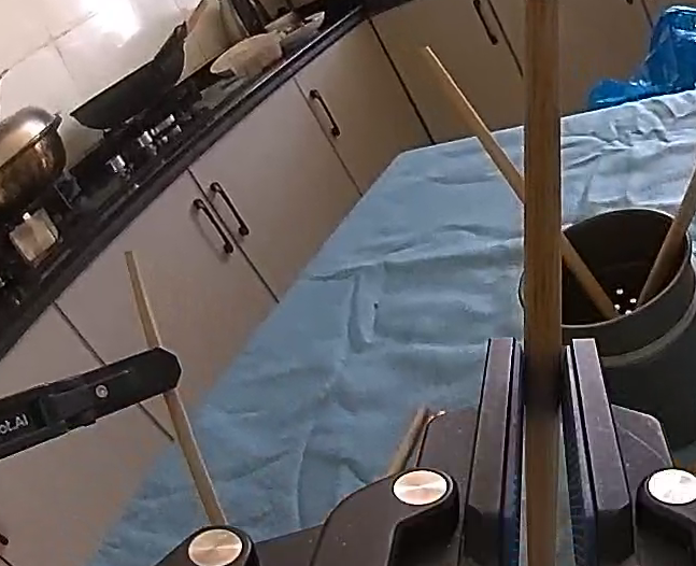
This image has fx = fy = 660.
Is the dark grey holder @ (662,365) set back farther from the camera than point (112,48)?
No.
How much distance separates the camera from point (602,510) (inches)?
About 3.0 inches.
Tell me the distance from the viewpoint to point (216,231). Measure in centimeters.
About 131.5 centimeters.
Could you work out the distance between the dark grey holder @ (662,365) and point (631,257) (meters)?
About 0.062 meters.
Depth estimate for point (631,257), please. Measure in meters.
About 0.296 meters.
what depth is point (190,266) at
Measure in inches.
About 49.7 inches.
